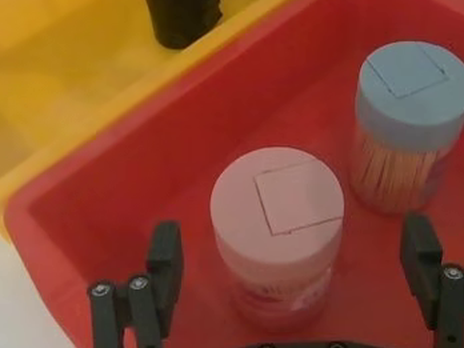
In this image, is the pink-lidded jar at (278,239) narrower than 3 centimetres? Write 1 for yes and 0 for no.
0
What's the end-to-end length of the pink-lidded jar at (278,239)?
6.9 centimetres
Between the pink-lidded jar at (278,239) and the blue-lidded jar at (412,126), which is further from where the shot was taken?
the blue-lidded jar
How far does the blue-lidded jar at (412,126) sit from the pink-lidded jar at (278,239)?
7.5 centimetres
